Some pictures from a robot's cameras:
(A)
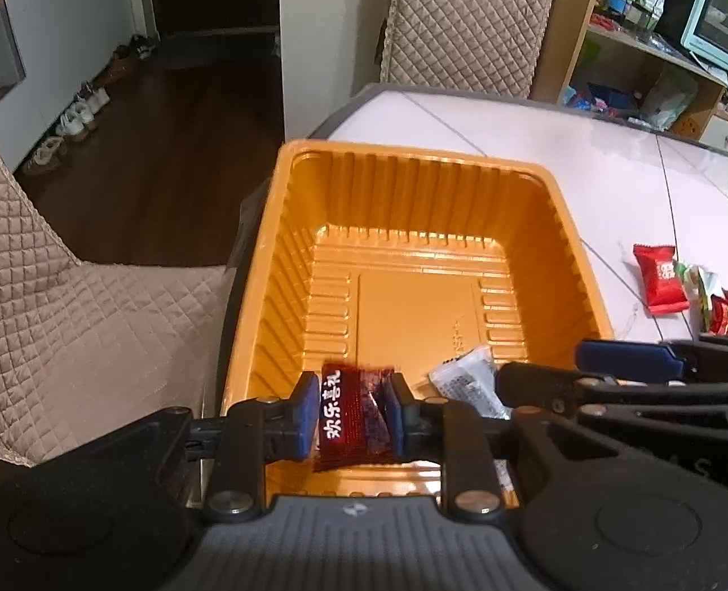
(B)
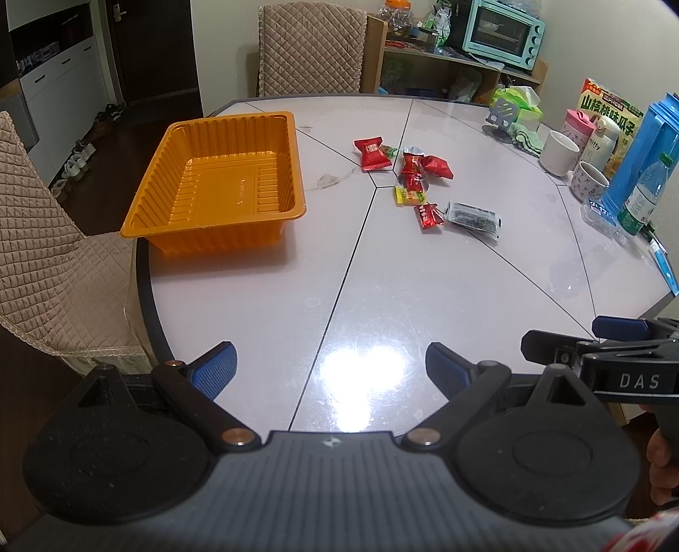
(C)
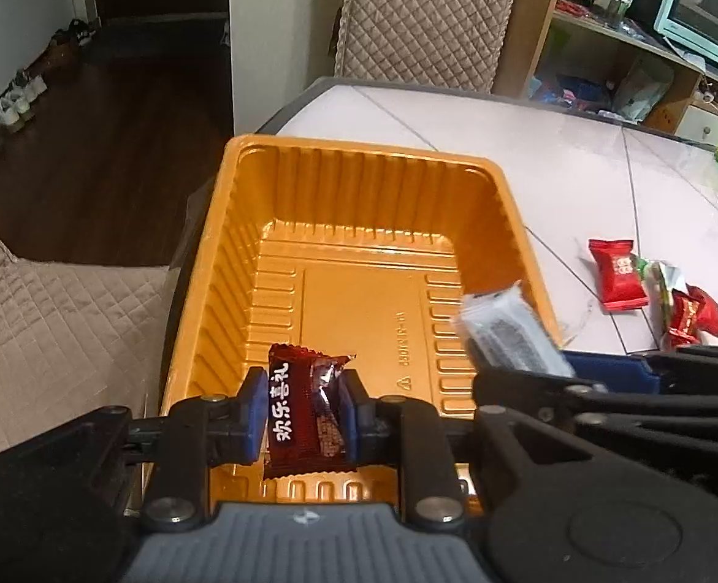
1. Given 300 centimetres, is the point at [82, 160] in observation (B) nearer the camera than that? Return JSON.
{"result": true}
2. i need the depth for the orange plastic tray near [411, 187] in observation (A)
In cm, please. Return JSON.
{"result_cm": 31.9}
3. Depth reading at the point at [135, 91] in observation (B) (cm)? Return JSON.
{"result_cm": 233.0}
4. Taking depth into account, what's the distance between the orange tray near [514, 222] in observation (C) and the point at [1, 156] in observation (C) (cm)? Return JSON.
{"result_cm": 201.5}
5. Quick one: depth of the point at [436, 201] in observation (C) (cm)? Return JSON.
{"result_cm": 36.7}
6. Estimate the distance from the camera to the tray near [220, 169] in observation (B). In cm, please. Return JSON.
{"result_cm": 48.4}
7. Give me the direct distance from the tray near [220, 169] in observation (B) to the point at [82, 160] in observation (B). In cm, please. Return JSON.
{"result_cm": 211.6}
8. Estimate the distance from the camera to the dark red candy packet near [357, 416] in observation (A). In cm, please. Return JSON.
{"result_cm": 15.4}
